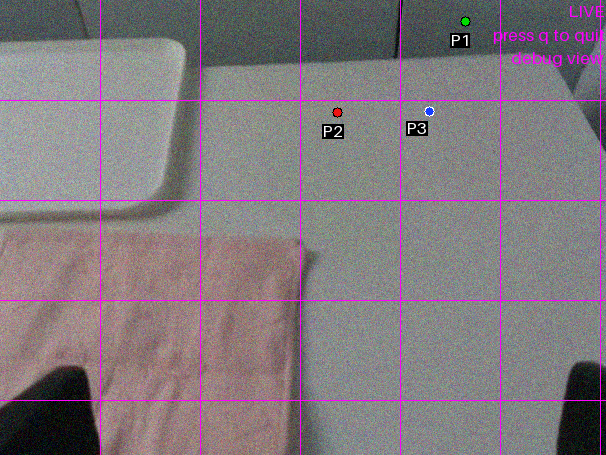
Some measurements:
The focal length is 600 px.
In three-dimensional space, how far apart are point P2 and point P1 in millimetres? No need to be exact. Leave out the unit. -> 230
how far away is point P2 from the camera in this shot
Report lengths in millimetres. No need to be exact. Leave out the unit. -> 587
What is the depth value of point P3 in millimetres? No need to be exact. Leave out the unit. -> 588
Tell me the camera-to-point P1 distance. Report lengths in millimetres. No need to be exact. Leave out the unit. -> 704
